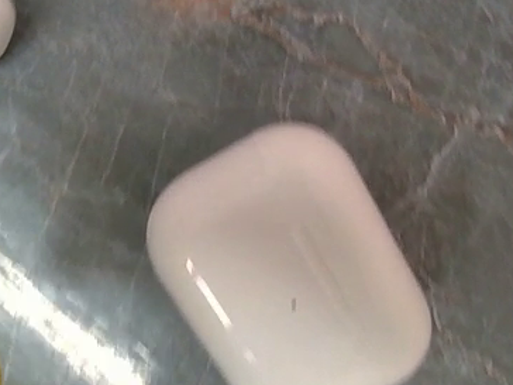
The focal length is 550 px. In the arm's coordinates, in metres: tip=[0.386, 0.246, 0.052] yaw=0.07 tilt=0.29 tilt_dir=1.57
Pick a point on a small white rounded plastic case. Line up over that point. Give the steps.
Small white rounded plastic case: pixel (289, 277)
Where the gripper would land: (269, 323)
Offset right in the image ≈ 0.004 m
Offset up in the image ≈ 0.010 m
Image right, in the arm's axes = (cos(yaw), sin(yaw)) = (cos(0.07), sin(0.07)) = (0.998, 0.070)
Image up, in the arm's axes = (-sin(yaw), cos(yaw)) = (-0.070, 0.998)
Move = offset right * image right + offset up * image up = 0.004 * (0.998, 0.070) + 0.010 * (-0.070, 0.998) = (0.003, 0.010) m
Target = tip + move = (0.386, 0.246) + (0.003, 0.010) = (0.389, 0.256) m
Distance to move = sqrt(0.003^2 + 0.010^2) = 0.010 m
Lined up to begin with (within 0.02 m)? 0.010 < 0.02, so yes
